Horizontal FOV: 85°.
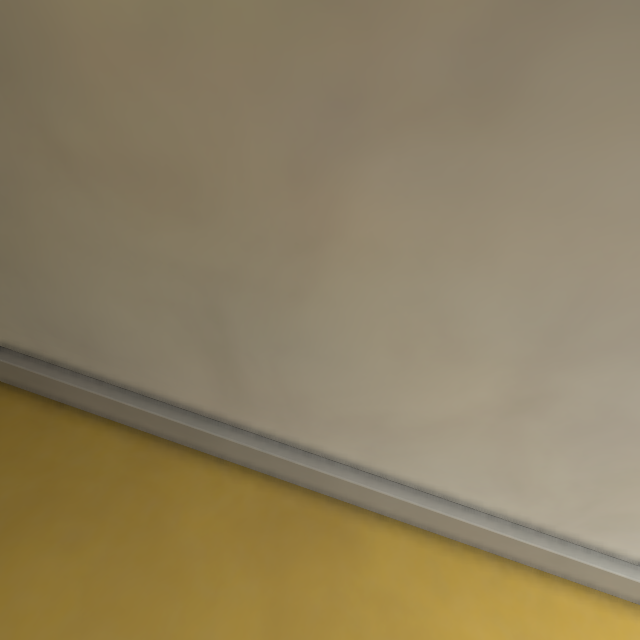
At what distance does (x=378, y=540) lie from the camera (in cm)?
82.8

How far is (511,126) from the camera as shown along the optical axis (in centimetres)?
40.0

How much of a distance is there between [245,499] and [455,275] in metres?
0.700

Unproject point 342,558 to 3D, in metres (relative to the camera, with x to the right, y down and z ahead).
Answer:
(0.050, 0.535, 0.782)

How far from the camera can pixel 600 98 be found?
1.210ft

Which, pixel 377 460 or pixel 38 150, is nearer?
pixel 38 150

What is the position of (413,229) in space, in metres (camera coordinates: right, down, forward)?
(0.132, -0.128, 0.491)

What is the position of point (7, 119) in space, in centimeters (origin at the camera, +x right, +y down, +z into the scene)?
(-48.1, -30.9, 53.6)

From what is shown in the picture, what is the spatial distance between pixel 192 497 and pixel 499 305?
771 mm

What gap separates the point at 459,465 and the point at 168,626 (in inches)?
25.23

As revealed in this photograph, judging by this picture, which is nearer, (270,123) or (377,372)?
(270,123)

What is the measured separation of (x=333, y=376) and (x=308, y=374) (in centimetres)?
5.2

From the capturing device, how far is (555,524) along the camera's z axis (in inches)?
31.52

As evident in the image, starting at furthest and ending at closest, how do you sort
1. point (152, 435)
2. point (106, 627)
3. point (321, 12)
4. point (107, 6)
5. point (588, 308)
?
point (152, 435) → point (106, 627) → point (588, 308) → point (107, 6) → point (321, 12)

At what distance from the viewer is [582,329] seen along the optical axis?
1.703ft

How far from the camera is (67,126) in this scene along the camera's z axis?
0.521 meters

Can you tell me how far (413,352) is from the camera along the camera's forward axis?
24.16 inches

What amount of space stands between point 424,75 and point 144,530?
0.941 meters

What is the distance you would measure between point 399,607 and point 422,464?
0.292 metres

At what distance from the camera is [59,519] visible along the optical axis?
724mm

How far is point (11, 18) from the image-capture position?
454 millimetres

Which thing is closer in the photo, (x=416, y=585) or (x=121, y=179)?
(x=121, y=179)

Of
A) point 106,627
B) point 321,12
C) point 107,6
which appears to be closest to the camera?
point 321,12
